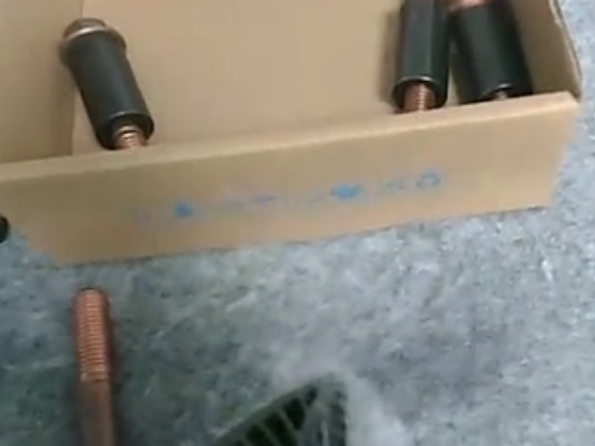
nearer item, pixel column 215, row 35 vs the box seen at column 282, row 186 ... The box seen at column 282, row 186
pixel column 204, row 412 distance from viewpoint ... 217 millimetres
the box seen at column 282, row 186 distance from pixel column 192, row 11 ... 105 millimetres
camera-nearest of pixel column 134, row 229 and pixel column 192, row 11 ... Pixel column 134, row 229
